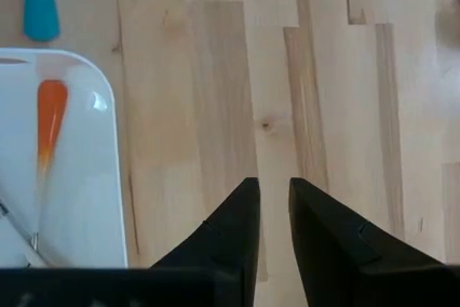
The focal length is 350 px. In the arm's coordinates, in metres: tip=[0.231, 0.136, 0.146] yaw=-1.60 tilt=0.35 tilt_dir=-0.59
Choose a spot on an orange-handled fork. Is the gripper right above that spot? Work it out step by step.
Orange-handled fork: at (48, 121)
Spot straight below the gripper: (221, 147)
Error right in the image ~ -0.115 m
Error up in the image ~ 0.020 m
Image right, in the arm's axes = (cos(yaw), sin(yaw)) = (cos(-1.60), sin(-1.60)) = (-0.029, -1.000)
Image up, in the arm's axes = (-sin(yaw), cos(yaw)) = (1.000, -0.029)
Move = error right * image right + error up * image up = -0.115 * (-0.029, -1.000) + 0.020 * (1.000, -0.029) = (0.023, 0.114) m
Goal = tip + move = (0.231, 0.136) + (0.023, 0.114) = (0.254, 0.250) m
Distance to move = sqrt(0.023**2 + 0.114**2) = 0.116 m
Lined up (within 0.02 m)? 0.116 >= 0.02, so no
